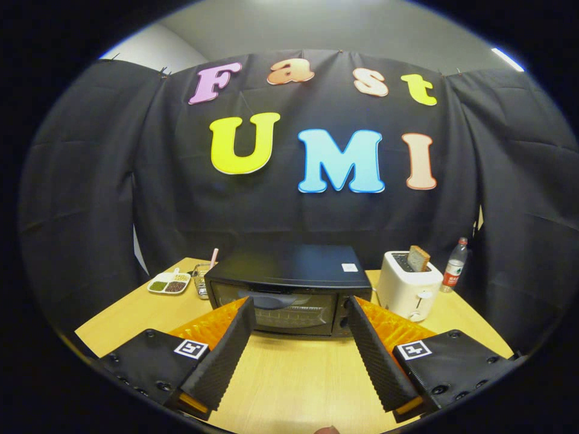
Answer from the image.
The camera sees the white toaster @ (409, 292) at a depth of 12.7 inches.
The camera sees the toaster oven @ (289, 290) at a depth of 12.6 inches.
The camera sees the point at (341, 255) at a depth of 17.9 inches.
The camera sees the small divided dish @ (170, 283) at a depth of 21.8 inches.
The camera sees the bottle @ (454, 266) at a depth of 16.6 inches.
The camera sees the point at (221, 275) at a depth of 13.7 inches.
